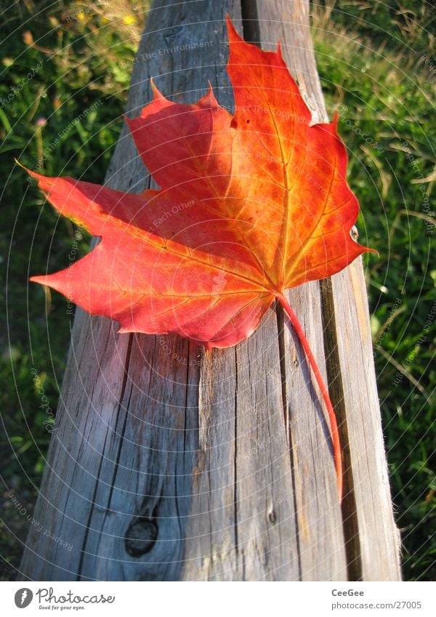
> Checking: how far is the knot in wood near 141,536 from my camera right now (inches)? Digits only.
12.2
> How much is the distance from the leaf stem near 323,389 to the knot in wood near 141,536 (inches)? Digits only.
3.4
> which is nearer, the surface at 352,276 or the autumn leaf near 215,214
autumn leaf near 215,214
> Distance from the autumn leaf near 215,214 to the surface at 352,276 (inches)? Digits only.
3.3
